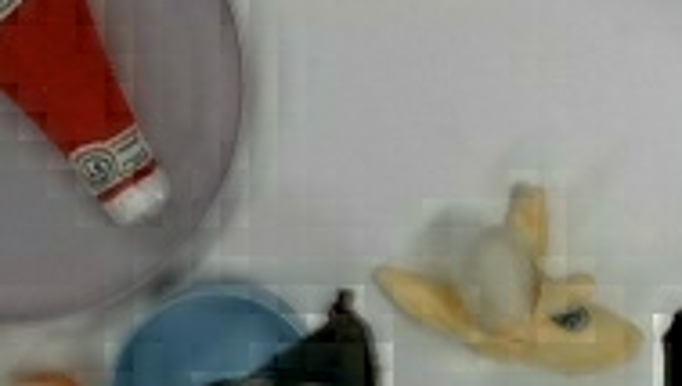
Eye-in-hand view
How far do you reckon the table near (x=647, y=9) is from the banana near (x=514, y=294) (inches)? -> 6.5
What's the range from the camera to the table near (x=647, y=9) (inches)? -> 23.1
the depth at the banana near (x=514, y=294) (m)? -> 0.577
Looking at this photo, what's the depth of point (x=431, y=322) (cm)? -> 58.9
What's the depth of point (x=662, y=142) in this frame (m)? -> 0.590
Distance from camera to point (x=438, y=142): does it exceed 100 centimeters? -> no
